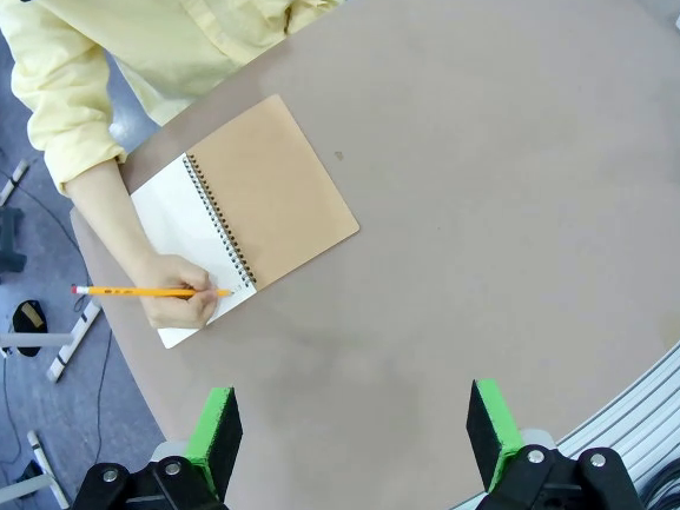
Query: Need the closer of the surface at (546, 319) and the notebook at (274, 190) to the camera.
Result: the surface at (546, 319)
Query: How far back from the lens is the surface at (156, 17) (cm)?
Result: 48.9 cm
Query: What's the camera depth reading for the surface at (44, 296) (cm)?
Result: 163.2 cm
